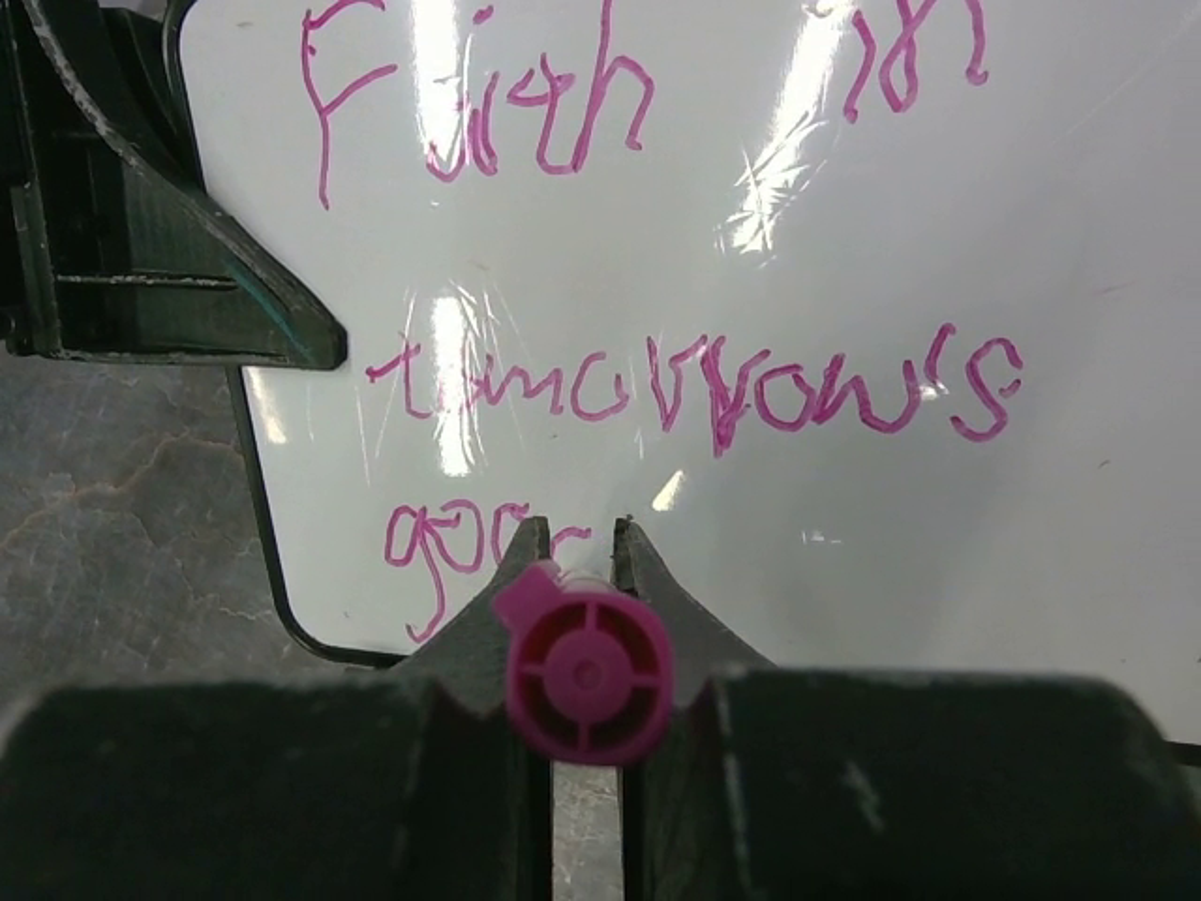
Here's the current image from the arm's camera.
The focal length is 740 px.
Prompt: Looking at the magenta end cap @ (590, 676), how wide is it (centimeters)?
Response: The width across the magenta end cap @ (590, 676) works out to 1.4 cm.

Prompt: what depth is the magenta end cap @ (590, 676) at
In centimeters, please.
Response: Measured from the camera, the magenta end cap @ (590, 676) is 6.2 cm away.

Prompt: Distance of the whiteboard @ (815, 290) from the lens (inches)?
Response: Relative to the camera, the whiteboard @ (815, 290) sits at a depth of 6.9 in.

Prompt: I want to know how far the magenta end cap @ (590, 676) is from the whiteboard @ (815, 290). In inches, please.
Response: From the magenta end cap @ (590, 676) to the whiteboard @ (815, 290) it is 5.4 in.

